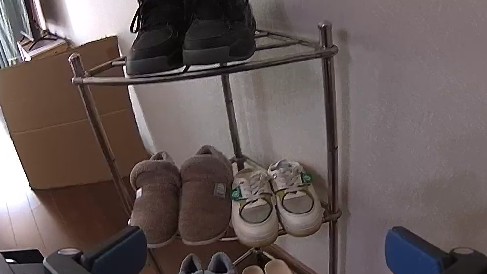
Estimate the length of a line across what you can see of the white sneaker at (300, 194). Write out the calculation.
Actual size ~ 8.6 cm
Opposite edges: (276, 203), (315, 190)
Size in pixels = sqrt((315 - 276)**2 + (203 - 190)**2) = 41 px
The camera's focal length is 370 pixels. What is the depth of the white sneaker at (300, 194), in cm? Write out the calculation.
Depth = focal length * actual size / size in pixels = 370 * 8.6 / 41 = 77.6 cm
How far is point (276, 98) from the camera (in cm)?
81.7
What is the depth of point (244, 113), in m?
0.948
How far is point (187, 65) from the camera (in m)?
0.500
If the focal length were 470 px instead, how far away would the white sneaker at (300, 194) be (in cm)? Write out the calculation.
Depth = focal length * actual size / size in pixels = 470 * 8.6 / 41 = 98.6 cm
